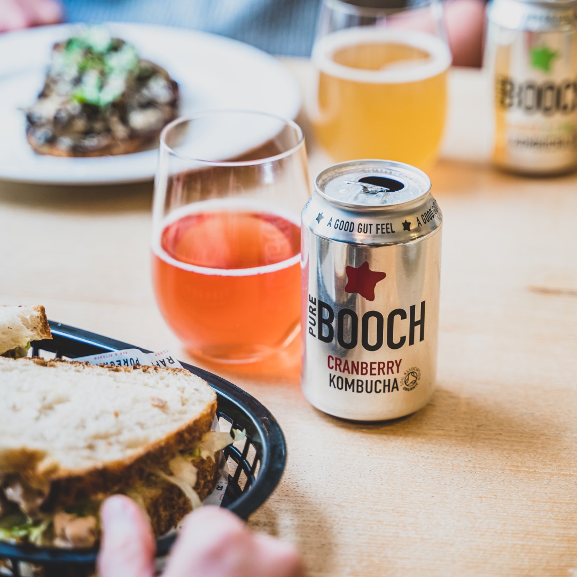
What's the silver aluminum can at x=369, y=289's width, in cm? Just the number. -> 6.2
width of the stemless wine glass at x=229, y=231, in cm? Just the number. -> 7.5
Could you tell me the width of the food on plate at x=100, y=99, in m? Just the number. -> 0.115
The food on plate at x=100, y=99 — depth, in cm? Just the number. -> 91.4
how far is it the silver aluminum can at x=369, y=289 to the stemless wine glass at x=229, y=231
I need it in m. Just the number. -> 0.106
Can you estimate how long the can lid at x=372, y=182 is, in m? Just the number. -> 0.054
